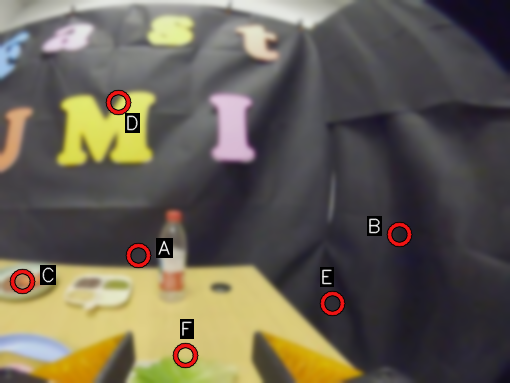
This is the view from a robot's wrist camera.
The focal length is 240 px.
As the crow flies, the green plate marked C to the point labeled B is 110.3cm.
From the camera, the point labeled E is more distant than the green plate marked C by 51.0cm.
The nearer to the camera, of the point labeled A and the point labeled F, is the point labeled F.
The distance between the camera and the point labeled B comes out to 67.2cm.
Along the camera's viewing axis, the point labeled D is 73.7cm out.
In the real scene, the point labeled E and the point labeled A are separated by 79.8cm, point to point.
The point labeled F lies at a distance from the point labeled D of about 91.1cm.
